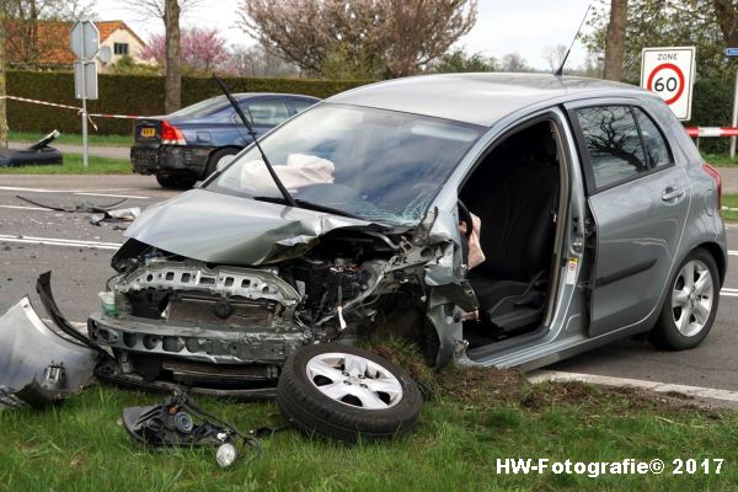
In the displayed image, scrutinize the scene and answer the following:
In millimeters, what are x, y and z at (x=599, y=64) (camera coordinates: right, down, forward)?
(9867, -7762, 44000)

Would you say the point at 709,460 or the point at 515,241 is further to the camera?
the point at 515,241

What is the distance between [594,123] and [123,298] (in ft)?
9.50

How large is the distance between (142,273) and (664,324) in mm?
3365

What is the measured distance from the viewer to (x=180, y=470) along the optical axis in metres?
3.63

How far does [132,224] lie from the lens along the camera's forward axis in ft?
16.6

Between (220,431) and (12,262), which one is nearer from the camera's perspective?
(220,431)

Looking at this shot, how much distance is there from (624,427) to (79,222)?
306 inches

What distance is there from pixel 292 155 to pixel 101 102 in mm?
28076

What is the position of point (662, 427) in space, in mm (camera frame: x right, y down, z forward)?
(1271, 786, 4457)

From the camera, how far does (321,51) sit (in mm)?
41938

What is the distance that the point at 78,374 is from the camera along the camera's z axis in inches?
181

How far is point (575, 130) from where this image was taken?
573 cm

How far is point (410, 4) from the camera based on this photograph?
38.8 meters

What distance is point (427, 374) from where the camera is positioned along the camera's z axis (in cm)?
474

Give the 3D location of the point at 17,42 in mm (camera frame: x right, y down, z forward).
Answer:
(-14618, -8474, 42812)

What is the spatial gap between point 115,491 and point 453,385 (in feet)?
6.05

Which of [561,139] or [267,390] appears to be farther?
[561,139]

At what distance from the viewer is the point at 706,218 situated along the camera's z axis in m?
6.52

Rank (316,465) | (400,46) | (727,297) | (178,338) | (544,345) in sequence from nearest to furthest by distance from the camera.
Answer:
1. (316,465)
2. (178,338)
3. (544,345)
4. (727,297)
5. (400,46)

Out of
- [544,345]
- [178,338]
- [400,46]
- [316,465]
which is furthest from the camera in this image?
[400,46]

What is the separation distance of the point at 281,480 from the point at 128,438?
0.72m

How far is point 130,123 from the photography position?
104 feet
